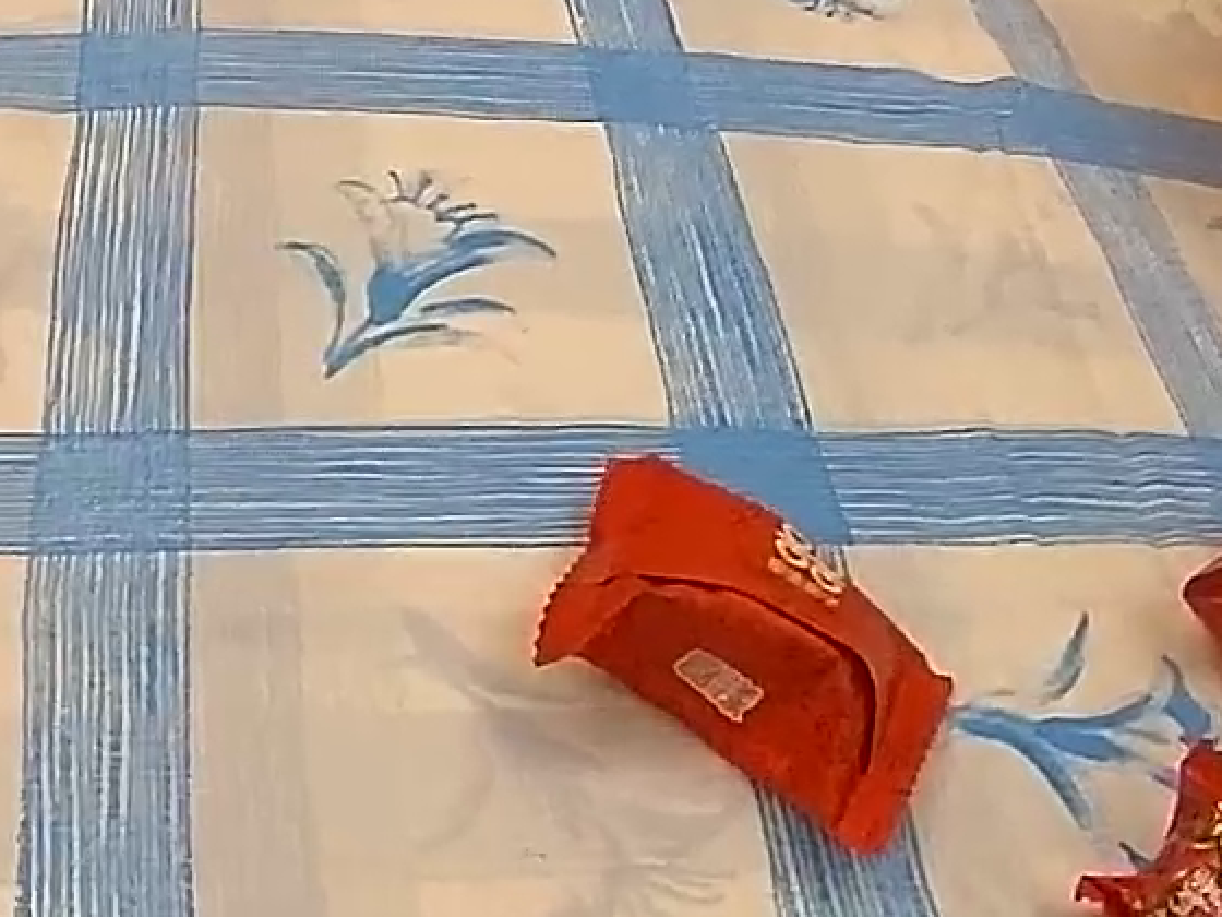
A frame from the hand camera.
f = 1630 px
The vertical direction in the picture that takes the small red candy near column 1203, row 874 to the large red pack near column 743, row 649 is up.
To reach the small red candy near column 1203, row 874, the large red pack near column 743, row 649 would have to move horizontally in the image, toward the right.
